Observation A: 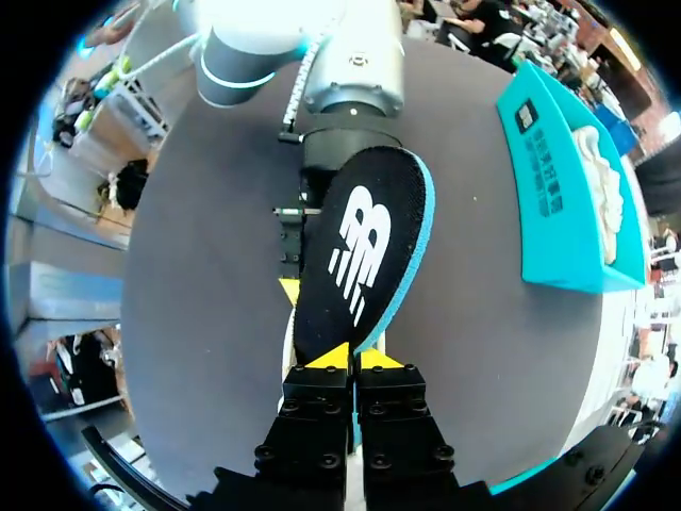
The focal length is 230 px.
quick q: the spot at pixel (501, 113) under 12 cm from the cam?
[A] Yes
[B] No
B
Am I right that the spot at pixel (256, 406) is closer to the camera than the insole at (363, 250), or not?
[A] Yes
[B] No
B
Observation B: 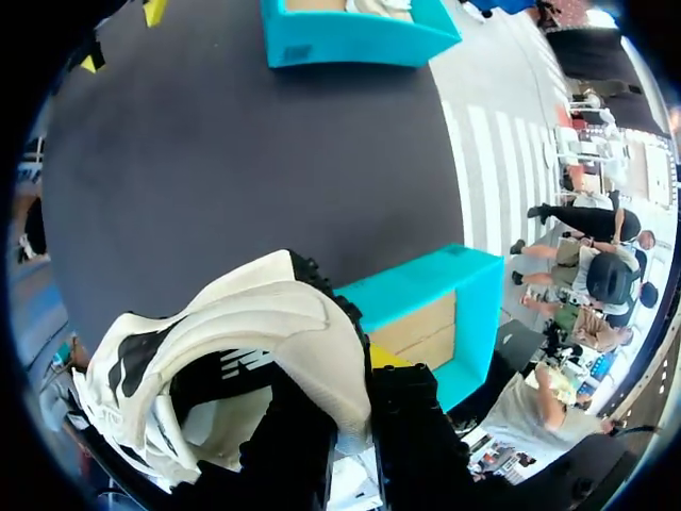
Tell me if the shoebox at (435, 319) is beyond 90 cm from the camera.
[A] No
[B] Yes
A
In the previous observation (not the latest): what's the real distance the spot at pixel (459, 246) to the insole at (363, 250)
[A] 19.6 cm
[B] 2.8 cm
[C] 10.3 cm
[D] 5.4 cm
A
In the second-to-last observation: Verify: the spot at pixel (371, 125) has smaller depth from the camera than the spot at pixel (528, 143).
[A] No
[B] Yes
B
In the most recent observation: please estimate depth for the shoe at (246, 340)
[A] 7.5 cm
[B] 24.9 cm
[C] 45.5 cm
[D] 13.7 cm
A
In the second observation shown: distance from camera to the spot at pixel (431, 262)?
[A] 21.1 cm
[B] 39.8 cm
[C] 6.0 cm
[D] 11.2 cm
B
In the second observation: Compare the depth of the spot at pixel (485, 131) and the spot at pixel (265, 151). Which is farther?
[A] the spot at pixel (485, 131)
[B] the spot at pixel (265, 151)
A
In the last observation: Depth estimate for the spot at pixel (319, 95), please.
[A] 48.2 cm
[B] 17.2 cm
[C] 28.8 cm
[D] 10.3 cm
C
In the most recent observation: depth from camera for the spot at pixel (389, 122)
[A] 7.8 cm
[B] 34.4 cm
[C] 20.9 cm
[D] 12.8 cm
B
